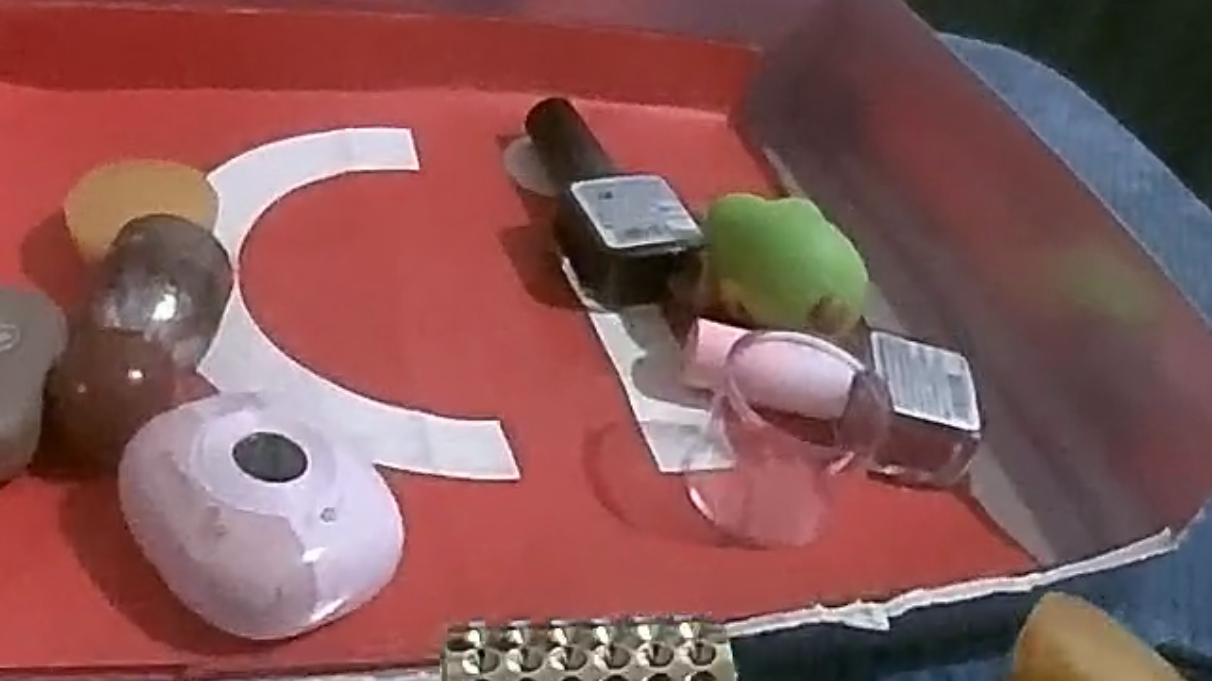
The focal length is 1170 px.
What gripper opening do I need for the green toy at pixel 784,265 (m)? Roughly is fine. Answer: about 0.04 m
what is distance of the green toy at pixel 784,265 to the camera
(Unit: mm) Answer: about 285 mm
